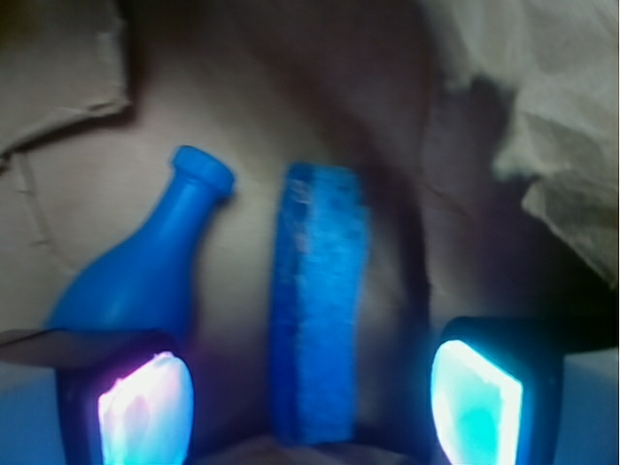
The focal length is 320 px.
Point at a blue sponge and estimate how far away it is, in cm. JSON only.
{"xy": [322, 241], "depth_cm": 8.1}
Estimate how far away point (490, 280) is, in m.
0.103
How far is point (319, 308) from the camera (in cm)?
8.0
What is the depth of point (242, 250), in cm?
9.8
